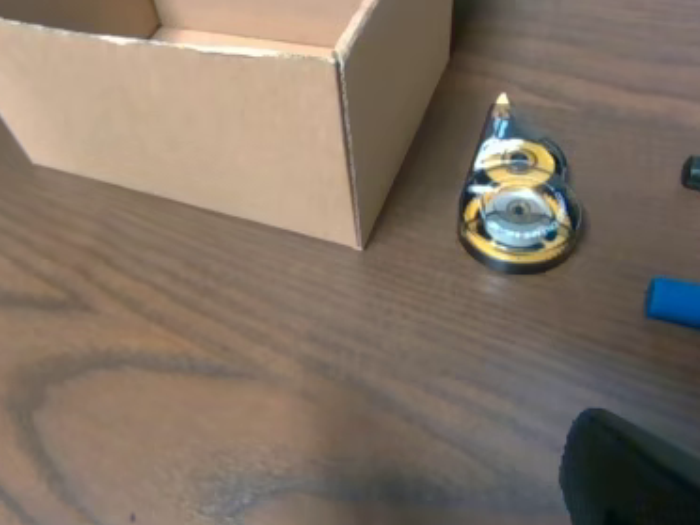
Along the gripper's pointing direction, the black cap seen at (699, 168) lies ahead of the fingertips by 0.160 m.
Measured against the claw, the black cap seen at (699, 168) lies right.
